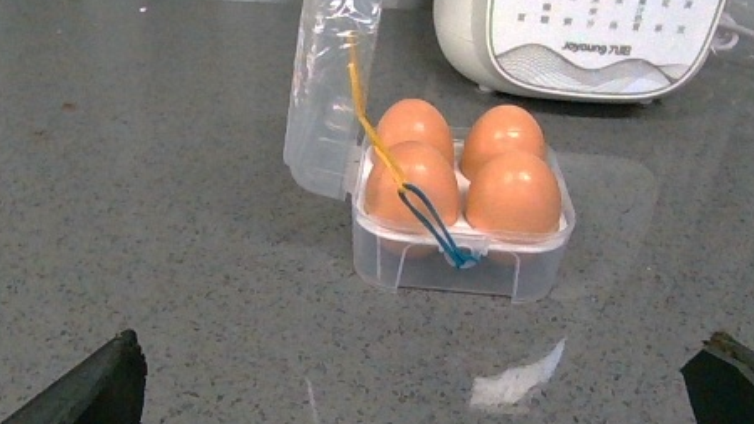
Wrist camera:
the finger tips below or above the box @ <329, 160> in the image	Below
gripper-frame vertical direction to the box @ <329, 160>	Down
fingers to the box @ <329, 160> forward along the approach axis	7.3 inches
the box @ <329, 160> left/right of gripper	Left
